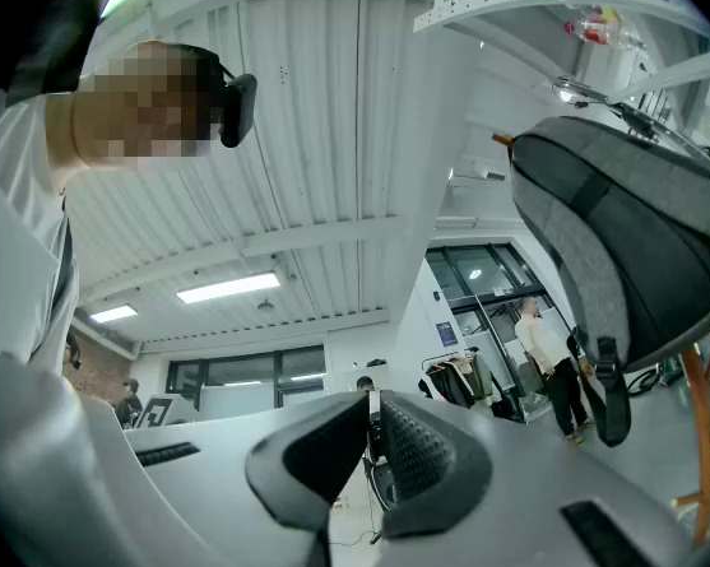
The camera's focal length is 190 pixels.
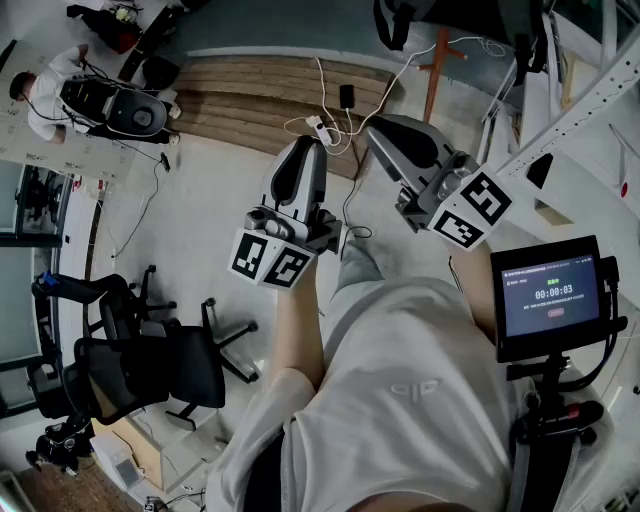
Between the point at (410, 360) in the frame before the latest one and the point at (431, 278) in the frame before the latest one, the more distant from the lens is the point at (431, 278) in the frame before the latest one.
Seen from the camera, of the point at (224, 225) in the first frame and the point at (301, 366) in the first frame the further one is the point at (301, 366) in the first frame.
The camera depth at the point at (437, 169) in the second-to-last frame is 133 cm.
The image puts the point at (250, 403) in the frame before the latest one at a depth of 288 cm.
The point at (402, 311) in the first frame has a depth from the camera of 306 cm.
